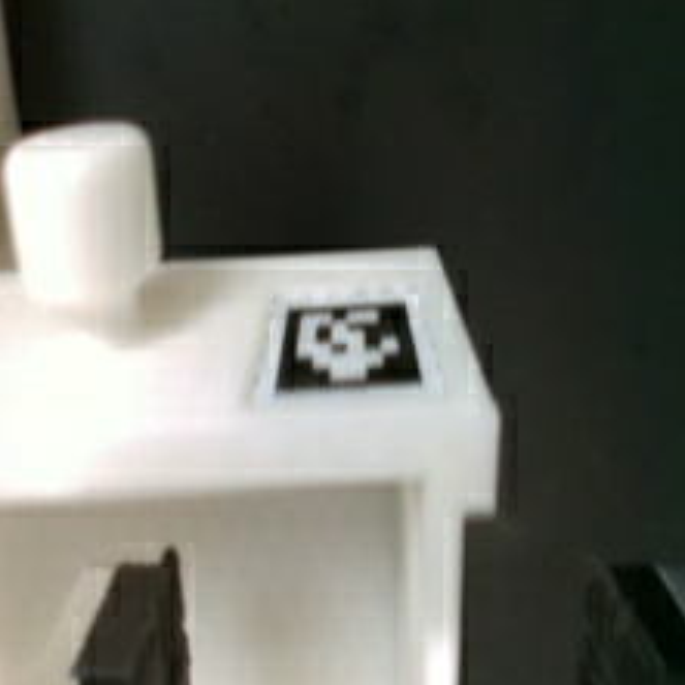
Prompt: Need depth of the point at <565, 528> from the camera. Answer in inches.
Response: 6.7

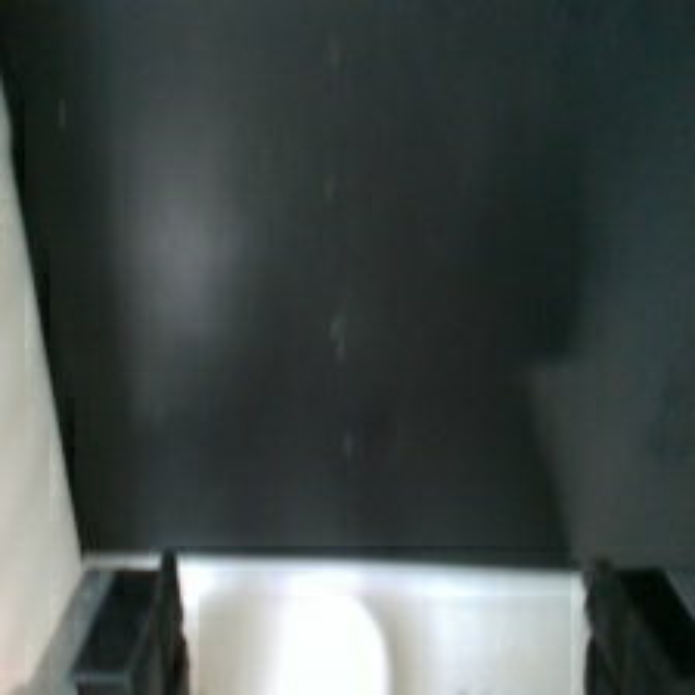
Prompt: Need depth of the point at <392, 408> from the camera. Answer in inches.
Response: 3.9

